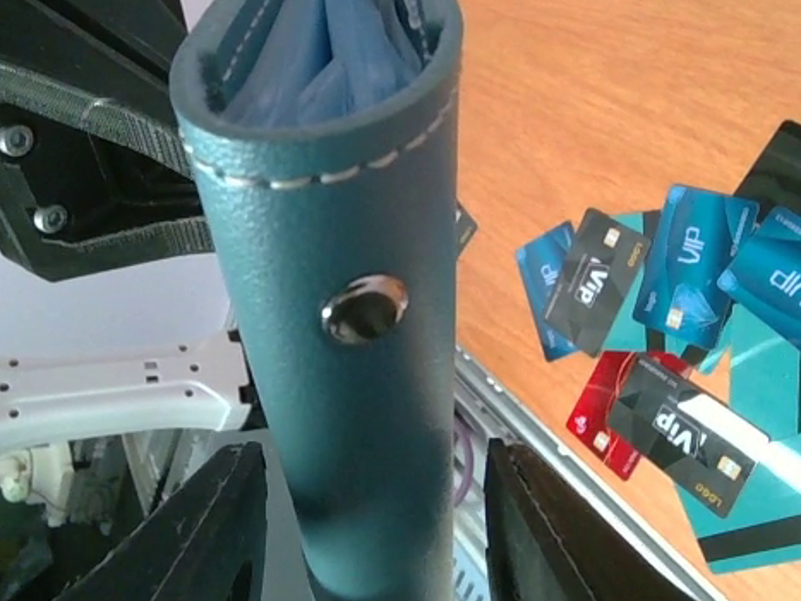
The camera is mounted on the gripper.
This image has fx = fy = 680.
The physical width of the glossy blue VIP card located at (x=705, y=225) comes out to 0.042 m.
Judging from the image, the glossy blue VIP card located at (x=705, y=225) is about 0.084 m long.
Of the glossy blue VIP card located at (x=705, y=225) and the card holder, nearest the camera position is the card holder.
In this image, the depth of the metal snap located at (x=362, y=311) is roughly 0.052 m.
